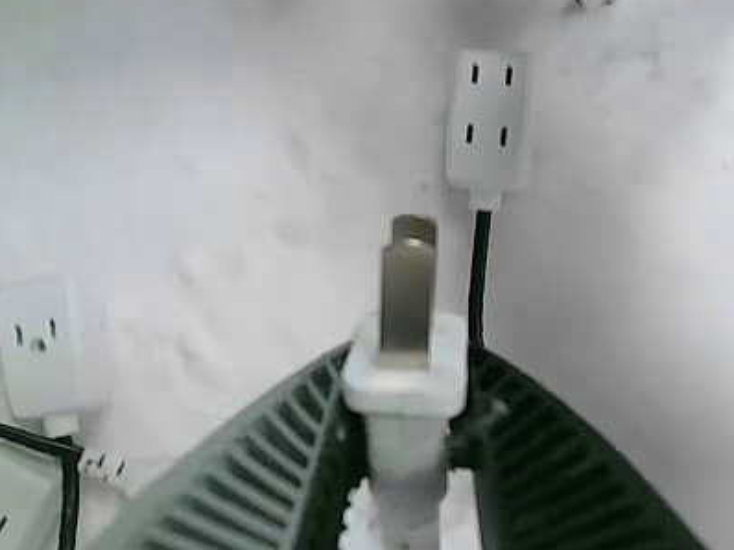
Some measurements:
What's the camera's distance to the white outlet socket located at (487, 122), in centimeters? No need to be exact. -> Roughly 30 centimeters.
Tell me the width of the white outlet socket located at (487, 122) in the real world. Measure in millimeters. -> About 28 millimeters across.
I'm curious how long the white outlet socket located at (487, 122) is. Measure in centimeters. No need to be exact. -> 6 centimeters, roughly.
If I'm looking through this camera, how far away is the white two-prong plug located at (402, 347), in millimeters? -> Somewhere near 113 millimeters.
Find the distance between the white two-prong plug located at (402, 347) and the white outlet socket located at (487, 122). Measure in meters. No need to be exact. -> ~0.19 meters
